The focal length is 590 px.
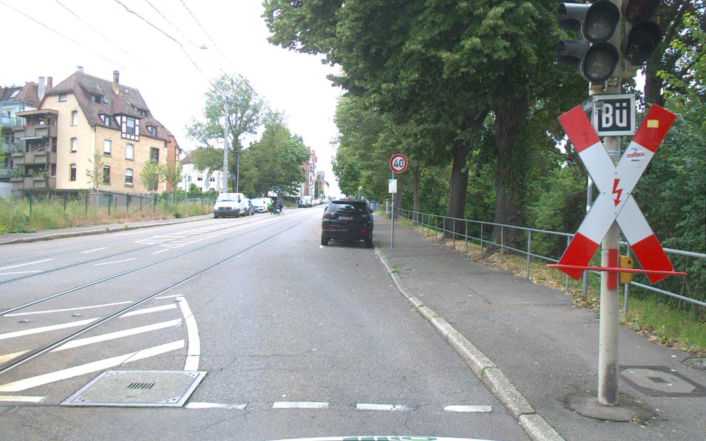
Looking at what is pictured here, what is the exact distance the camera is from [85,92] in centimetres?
7141

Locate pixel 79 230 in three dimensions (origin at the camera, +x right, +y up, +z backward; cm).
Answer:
(-1192, -54, -2537)

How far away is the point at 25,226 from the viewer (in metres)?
22.1

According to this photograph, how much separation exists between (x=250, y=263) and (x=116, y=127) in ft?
212

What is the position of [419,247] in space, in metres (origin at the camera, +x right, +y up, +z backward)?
(2.04, -0.98, -19.94)

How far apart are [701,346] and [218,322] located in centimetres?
537

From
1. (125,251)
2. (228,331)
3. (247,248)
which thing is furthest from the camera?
(247,248)

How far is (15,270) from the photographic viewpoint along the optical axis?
1223 centimetres

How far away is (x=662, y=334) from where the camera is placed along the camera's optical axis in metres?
6.41

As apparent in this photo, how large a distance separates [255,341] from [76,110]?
72044 millimetres

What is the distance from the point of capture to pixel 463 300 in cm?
882

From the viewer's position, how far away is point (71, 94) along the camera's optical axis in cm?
6943

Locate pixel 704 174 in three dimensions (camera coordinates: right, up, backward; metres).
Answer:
(4.48, 0.52, -7.70)

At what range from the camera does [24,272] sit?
38.9 ft

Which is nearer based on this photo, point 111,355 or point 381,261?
point 111,355

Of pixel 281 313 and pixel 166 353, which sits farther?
pixel 281 313

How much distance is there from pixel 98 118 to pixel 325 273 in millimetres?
66246

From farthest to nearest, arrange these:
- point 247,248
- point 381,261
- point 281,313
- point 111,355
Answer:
point 247,248, point 381,261, point 281,313, point 111,355

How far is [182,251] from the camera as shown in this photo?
1655 cm

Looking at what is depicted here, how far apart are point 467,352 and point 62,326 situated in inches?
185

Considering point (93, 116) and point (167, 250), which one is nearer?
point (167, 250)

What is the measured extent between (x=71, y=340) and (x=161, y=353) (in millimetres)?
1240

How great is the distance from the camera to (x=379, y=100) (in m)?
11.9
